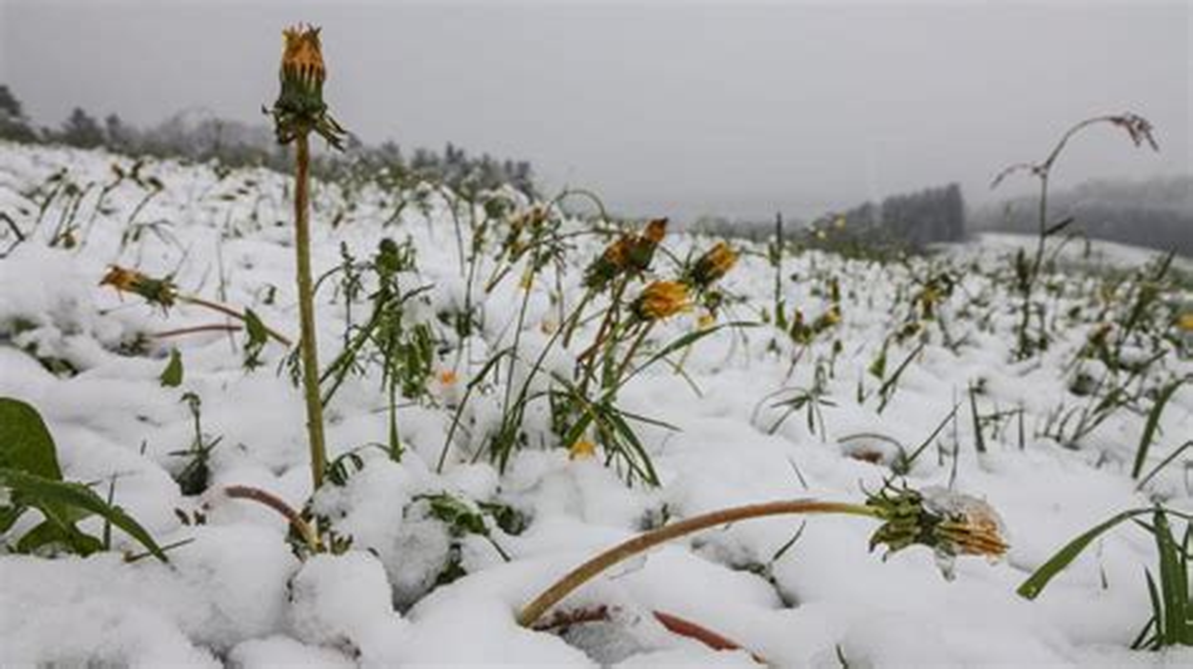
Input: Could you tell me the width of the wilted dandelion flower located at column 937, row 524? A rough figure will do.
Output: To grasp the wilted dandelion flower located at column 937, row 524, the gripper must open about 0.03 m.
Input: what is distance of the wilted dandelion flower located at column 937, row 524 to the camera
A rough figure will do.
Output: The depth of the wilted dandelion flower located at column 937, row 524 is 0.30 m.
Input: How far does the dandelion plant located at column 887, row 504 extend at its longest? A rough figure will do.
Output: The object referred to as the dandelion plant located at column 887, row 504 is roughly 0.17 m long.
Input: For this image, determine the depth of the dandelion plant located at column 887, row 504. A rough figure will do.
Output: The dandelion plant located at column 887, row 504 is at a depth of 0.30 m.
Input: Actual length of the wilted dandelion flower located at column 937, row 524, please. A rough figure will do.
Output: The real-world length of the wilted dandelion flower located at column 937, row 524 comes to approximately 0.05 m.
